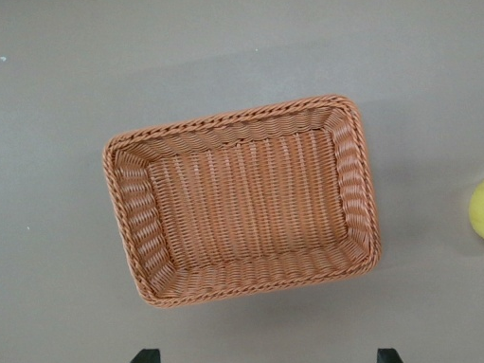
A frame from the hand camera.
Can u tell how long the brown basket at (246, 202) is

13.4 inches

